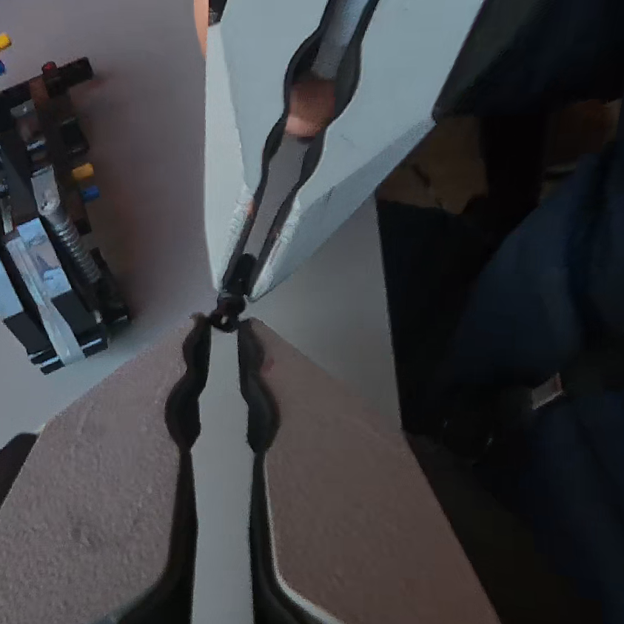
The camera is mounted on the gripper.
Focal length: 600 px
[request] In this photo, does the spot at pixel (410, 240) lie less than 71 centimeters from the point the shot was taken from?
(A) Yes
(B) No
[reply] A
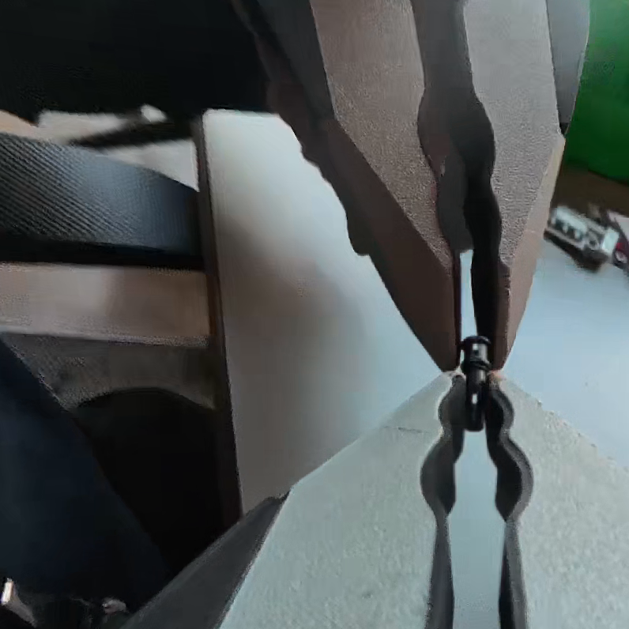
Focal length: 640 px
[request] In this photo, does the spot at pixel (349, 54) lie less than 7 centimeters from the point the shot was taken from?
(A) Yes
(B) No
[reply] B
